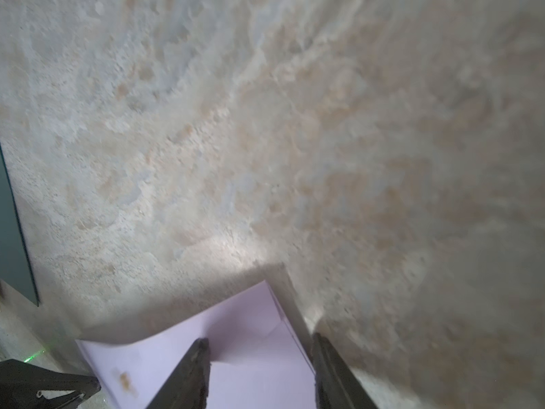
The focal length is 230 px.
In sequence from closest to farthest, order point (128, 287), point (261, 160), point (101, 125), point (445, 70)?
point (445, 70) → point (261, 160) → point (101, 125) → point (128, 287)

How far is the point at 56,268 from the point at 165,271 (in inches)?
5.04

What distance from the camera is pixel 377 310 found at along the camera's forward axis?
8.3cm

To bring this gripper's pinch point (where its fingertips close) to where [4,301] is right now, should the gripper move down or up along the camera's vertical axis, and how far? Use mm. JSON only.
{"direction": "down", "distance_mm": 51}

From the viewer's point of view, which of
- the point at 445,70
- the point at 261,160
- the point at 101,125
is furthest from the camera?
the point at 101,125

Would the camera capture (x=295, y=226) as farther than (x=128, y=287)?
No

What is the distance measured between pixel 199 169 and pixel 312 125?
0.05 metres

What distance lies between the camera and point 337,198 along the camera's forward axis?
81 mm

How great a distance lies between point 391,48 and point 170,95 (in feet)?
0.27

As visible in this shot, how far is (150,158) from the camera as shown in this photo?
0.11m

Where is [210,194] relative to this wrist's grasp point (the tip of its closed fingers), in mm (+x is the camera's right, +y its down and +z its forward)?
(-23, -59, 8)

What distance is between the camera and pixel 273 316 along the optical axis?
101 mm

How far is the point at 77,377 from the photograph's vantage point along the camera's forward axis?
0.635 ft

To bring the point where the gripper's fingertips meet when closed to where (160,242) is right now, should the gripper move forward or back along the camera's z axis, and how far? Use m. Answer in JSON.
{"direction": "forward", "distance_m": 0.027}

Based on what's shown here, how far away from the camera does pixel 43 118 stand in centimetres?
13.5

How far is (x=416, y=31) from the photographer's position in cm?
6.5

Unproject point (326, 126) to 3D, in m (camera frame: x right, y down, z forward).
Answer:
(0.017, -0.023, 0.077)

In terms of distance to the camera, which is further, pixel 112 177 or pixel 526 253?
pixel 112 177

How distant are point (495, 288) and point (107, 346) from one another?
0.770 ft

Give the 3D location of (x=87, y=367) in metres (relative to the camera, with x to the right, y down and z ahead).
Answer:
(-0.171, 0.140, 0.194)

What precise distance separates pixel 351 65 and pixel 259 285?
0.273ft

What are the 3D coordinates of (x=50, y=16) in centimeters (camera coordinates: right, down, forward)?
(-11.3, -8.9, 11.5)

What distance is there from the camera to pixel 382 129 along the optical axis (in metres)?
0.07

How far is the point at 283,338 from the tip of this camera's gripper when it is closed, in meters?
0.01

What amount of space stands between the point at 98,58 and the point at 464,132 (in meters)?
0.15

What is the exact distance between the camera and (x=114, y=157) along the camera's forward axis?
4.68 inches

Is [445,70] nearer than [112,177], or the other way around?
[445,70]
